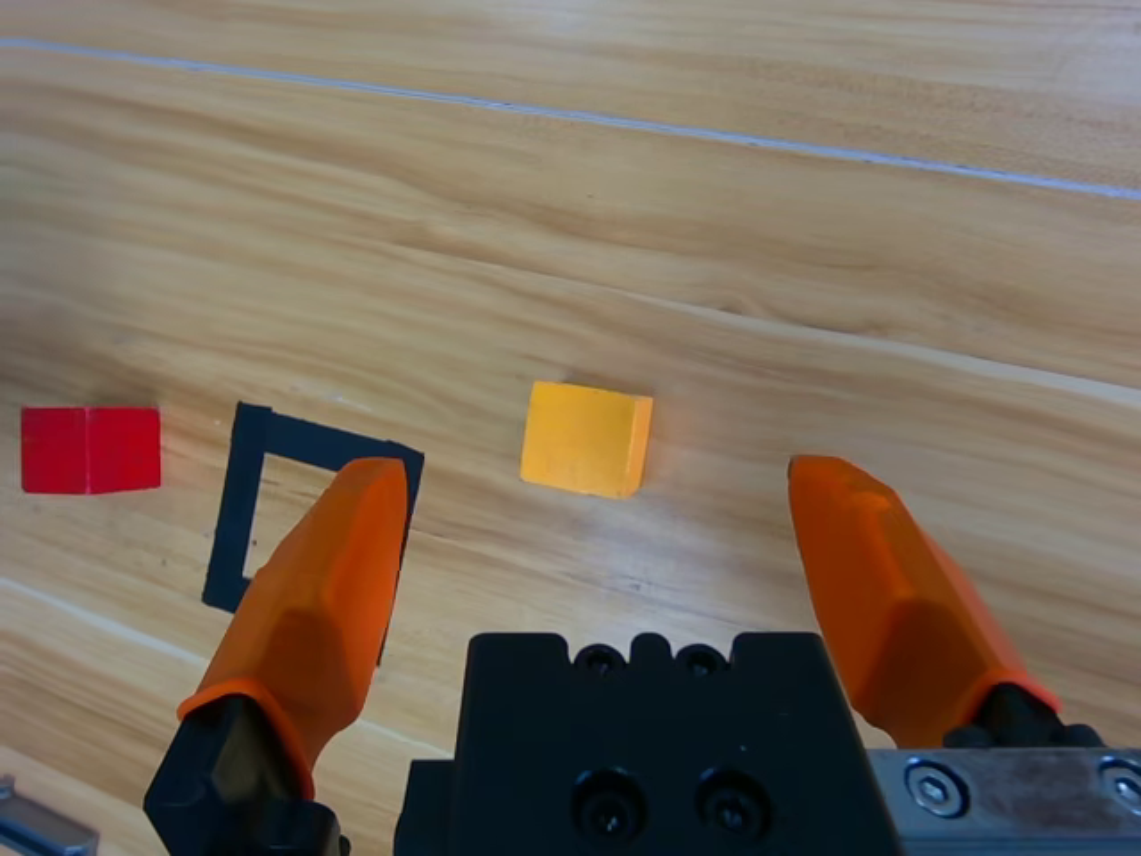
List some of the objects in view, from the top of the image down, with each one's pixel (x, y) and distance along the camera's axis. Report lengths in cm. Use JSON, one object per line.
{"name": "yellow cube", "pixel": [580, 439], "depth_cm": 25.5}
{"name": "red cube", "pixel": [70, 450], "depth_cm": 31.6}

